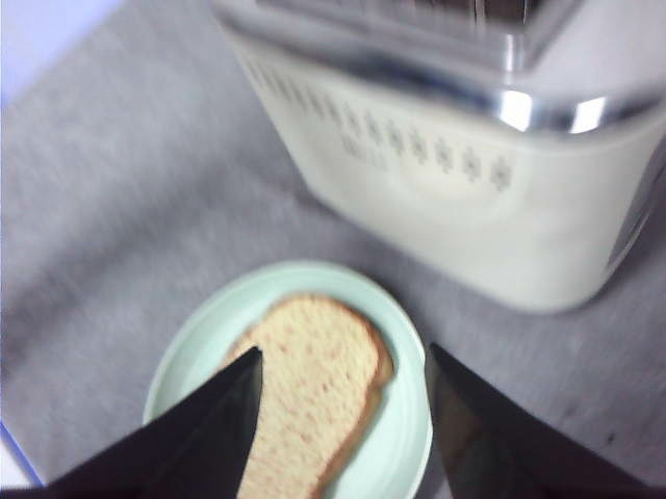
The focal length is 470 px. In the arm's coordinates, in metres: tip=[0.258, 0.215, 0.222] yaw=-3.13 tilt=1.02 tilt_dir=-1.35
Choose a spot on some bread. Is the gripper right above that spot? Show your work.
Bread: pixel (312, 386)
Spot straight below the gripper: (448, 483)
Error right in the picture ~ -0.076 m
Error up in the picture ~ 0.055 m
Picture right, in the arm's axes = (cos(yaw), sin(yaw)) = (cos(-3.13), sin(-3.13)) = (-1.000, -0.012)
Picture up, in the arm's axes = (-sin(yaw), cos(yaw)) = (0.012, -1.000)
Move = error right * picture right + error up * picture up = -0.076 * (-1.000, -0.012) + 0.055 * (0.012, -1.000) = (0.077, -0.054) m
Target = tip + move = (0.258, 0.215) + (0.077, -0.054) = (0.335, 0.161) m
Length of the move = sqrt(0.077**2 + (-0.054)**2) = 0.094 m
Lined up (within 0.02 m)? 0.094 >= 0.02, so no
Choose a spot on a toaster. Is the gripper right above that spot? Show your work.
Toaster: pixel (447, 197)
Spot straight below the gripper: (448, 483)
Error right in the picture ~ 0.030 m
Error up in the picture ~ 0.113 m
Picture right, in the arm's axes = (cos(yaw), sin(yaw)) = (cos(-3.13), sin(-3.13)) = (-1.000, -0.012)
Picture up, in the arm's axes = (-sin(yaw), cos(yaw)) = (0.012, -1.000)
Move = error right * picture right + error up * picture up = 0.030 * (-1.000, -0.012) + 0.113 * (0.012, -1.000) = (-0.029, -0.113) m
Target = tip + move = (0.258, 0.215) + (-0.029, -0.113) = (0.229, 0.102) m
Length of the move = sqrt((-0.029)**2 + (-0.113)**2) = 0.117 m
Lined up (within 0.02 m)? 0.117 >= 0.02, so no
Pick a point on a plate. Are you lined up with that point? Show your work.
Plate: pixel (209, 332)
Spot straight below the gripper: (448, 483)
Error right in the picture ~ -0.162 m
Error up in the picture ~ 0.106 m
Picture right, in the arm's axes = (cos(yaw), sin(yaw)) = (cos(-3.13), sin(-3.13)) = (-1.000, -0.012)
Picture up, in the arm's axes = (-sin(yaw), cos(yaw)) = (0.012, -1.000)
Move = error right * picture right + error up * picture up = -0.162 * (-1.000, -0.012) + 0.106 * (0.012, -1.000) = (0.163, -0.104) m
Target = tip + move = (0.258, 0.215) + (0.163, -0.104) = (0.421, 0.111) m
Length of the move = sqrt(0.163**2 + (-0.104)**2) = 0.193 m
Lined up (within 0.02 m)? 0.193 >= 0.02, so no
